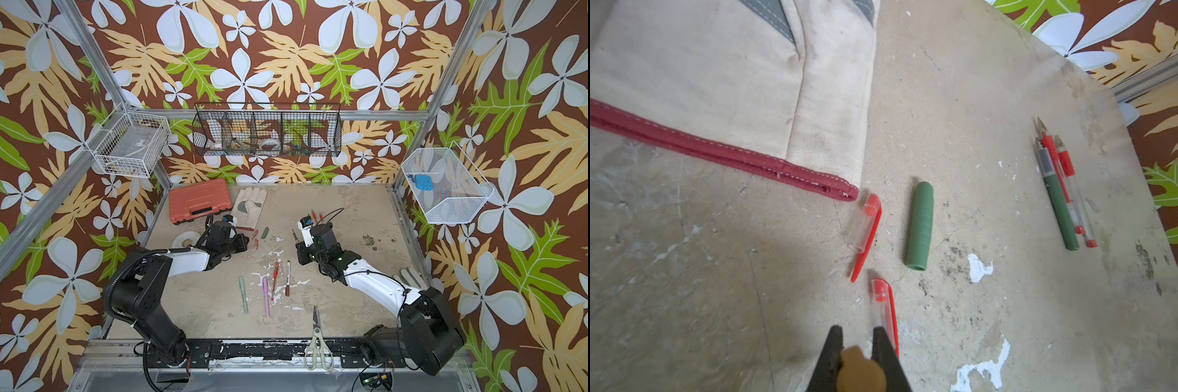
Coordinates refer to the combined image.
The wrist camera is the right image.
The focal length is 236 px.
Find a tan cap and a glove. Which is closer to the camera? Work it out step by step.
Tan cap: pixel (860, 380), depth ≈ 6.3 cm
Glove: pixel (726, 90), depth ≈ 12.0 cm
Depths: 6.3 < 12.0
Closer: tan cap
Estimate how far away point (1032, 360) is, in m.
0.19
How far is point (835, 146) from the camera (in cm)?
13.6
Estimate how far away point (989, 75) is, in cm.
27.2
